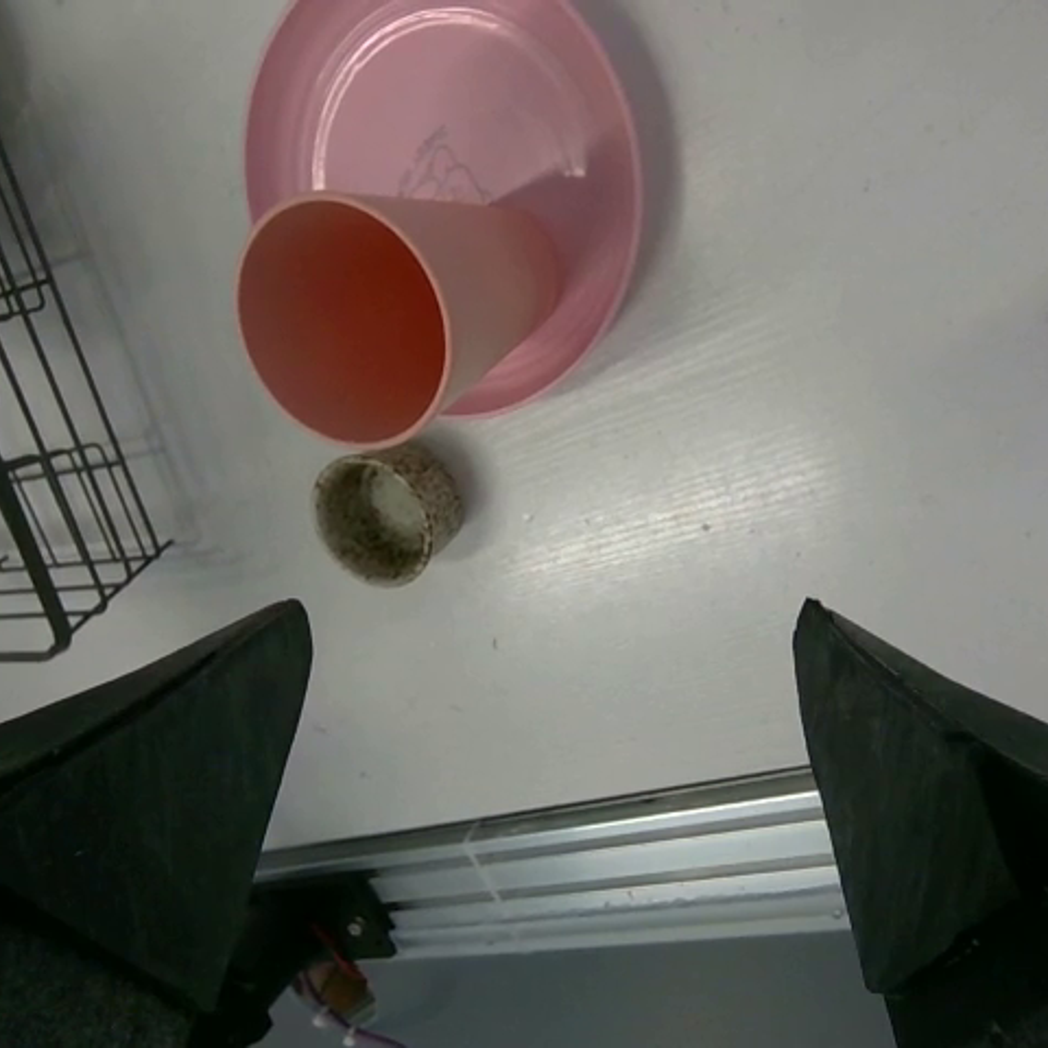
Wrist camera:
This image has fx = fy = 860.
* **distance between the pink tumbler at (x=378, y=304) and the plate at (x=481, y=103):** 100 millimetres
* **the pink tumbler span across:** 108 millimetres
